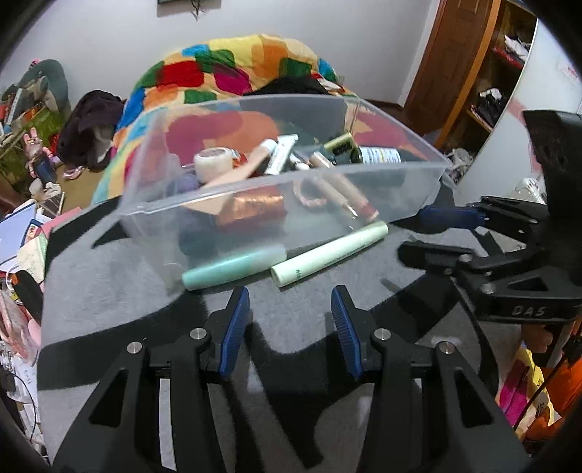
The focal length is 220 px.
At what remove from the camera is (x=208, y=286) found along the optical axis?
135 mm

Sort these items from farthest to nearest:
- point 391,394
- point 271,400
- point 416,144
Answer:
point 416,144 > point 271,400 > point 391,394

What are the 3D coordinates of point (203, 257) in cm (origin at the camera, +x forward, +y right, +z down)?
(13.1, -5.5, 1.4)

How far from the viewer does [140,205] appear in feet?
0.294

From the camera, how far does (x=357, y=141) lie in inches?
11.10

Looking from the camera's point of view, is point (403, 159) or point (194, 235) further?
point (403, 159)

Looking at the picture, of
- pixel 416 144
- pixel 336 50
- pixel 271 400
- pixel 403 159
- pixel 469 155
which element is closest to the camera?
pixel 271 400

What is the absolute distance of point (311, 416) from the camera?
98mm

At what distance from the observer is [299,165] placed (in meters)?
0.221

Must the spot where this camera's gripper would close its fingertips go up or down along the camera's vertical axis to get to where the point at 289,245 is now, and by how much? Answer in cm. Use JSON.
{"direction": "up", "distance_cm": 2.8}

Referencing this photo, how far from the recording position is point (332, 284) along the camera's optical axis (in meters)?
0.157

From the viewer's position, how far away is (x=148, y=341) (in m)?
0.113

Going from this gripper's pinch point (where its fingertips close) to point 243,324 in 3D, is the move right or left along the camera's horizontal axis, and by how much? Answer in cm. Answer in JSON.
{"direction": "left", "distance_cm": 2.3}

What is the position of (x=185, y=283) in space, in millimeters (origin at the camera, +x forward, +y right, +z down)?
(127, -67, 30)

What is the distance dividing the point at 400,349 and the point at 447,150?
168.1 cm

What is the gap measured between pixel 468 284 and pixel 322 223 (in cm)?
10.3

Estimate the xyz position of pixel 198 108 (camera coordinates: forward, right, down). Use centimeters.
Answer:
(18.9, -9.6, -13.0)

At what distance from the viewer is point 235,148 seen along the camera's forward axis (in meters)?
0.243

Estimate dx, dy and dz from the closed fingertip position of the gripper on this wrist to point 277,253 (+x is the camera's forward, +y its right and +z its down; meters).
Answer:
(0.016, -0.009, -0.023)

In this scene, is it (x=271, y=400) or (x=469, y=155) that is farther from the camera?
(x=469, y=155)

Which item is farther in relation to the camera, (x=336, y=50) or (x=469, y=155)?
(x=336, y=50)

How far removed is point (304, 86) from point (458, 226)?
678 mm

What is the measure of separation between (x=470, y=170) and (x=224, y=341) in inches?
60.30

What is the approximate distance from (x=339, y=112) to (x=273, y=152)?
109mm

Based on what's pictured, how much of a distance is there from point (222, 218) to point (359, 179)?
0.086 m

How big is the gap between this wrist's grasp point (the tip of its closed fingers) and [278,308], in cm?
2.0

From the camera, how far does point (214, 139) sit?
224 millimetres
